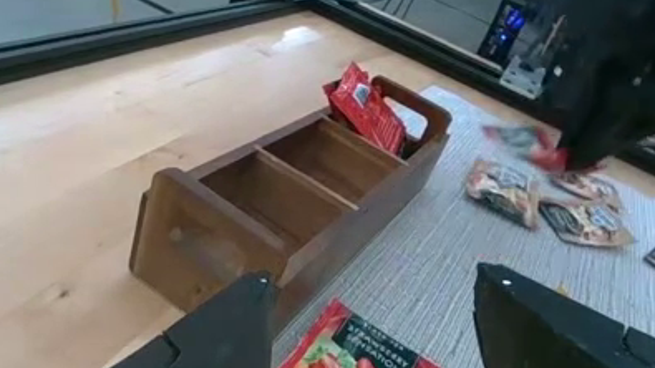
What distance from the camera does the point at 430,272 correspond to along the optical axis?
348 millimetres

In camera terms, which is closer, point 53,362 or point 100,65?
point 53,362

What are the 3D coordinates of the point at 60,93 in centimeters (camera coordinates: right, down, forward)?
(-19.0, -6.4, 37.7)

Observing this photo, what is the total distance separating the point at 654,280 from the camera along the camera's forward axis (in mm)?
438

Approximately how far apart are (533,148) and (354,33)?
0.973ft

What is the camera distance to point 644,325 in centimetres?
37.9

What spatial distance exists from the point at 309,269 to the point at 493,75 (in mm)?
565

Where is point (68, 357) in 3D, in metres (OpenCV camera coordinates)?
(-0.107, 0.071, 0.218)

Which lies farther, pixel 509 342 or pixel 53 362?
pixel 53 362

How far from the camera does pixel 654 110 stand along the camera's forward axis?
1.012 ft

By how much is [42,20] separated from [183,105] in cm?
228.4

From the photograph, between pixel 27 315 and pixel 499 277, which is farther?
pixel 27 315

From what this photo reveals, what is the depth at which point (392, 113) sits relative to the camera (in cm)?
39.2

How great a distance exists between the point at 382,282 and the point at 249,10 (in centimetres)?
43.6

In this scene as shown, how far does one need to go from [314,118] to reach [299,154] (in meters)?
0.03

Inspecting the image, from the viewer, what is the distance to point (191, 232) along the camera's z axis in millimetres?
242

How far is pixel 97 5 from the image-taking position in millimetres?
2632

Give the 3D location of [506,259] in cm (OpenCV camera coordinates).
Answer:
(13.0, 5.5, 39.2)

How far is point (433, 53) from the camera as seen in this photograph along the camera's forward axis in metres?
0.73

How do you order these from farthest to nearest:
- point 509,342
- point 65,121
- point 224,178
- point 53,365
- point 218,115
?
point 218,115
point 65,121
point 224,178
point 53,365
point 509,342

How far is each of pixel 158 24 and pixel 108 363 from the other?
0.37 meters

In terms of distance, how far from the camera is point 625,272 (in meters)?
0.43

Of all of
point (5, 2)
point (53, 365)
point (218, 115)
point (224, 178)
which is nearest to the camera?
point (53, 365)
